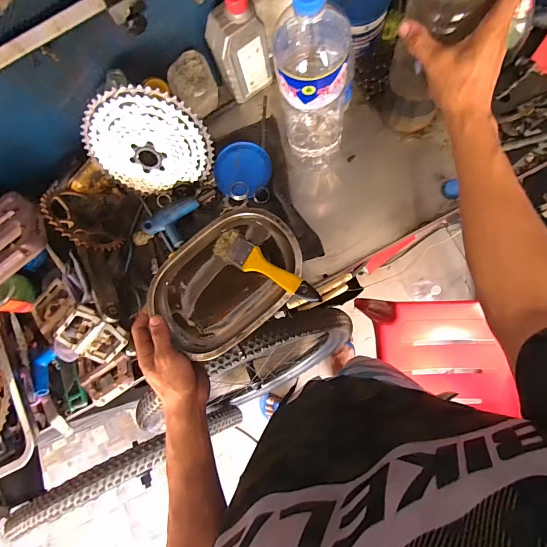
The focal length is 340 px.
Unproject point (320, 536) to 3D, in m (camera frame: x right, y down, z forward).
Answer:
(0.031, 0.170, 0.224)

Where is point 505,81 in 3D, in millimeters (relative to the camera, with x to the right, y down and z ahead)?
(354, -293, 525)

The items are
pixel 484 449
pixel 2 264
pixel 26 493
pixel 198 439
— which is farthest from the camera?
pixel 26 493

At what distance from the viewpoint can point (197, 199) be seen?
62.0 cm

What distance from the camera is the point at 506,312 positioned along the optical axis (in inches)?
14.15

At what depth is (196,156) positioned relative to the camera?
0.57 m

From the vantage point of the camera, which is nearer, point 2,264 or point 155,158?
point 2,264

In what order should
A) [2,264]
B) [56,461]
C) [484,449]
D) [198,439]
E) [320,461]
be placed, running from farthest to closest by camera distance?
1. [56,461]
2. [198,439]
3. [2,264]
4. [320,461]
5. [484,449]

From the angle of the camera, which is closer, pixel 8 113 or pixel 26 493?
pixel 8 113

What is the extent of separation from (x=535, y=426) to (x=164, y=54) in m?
0.65

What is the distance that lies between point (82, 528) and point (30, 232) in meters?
1.64

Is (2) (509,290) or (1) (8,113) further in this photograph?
(1) (8,113)

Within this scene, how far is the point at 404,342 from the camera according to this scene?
3.094ft

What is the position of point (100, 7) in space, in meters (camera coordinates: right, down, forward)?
(-0.205, -0.315, 0.406)

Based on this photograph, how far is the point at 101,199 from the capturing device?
0.67 m

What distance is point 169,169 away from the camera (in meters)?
0.58

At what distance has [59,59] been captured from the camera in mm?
457

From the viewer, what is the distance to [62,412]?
2.011ft

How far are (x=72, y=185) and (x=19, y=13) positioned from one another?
0.25 m

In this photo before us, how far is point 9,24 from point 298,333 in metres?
0.73

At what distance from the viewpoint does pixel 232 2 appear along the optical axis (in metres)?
0.47

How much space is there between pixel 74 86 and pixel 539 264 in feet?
2.13

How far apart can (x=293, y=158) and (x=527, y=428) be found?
512 millimetres
